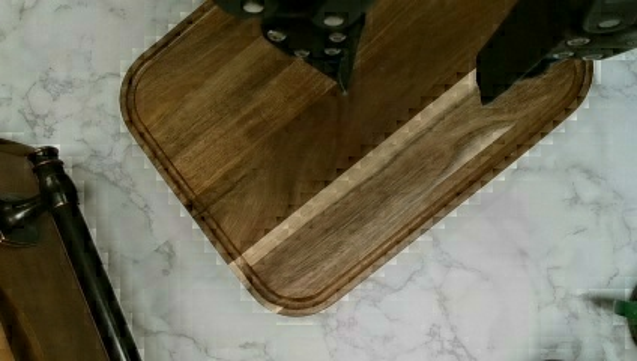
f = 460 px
Operator: Can you see a handle? Write 1 for yes and 0 for no.
Robot: 1
Operator: Give a pixel on a wooden cutting board, and its distance along the optical axis in mm.
Robot: (331, 181), 436 mm
Operator: How far does the camera sit from point (179, 170)?
Robot: 462 mm
Operator: Depth to point (149, 334), please.
Robot: 453 mm
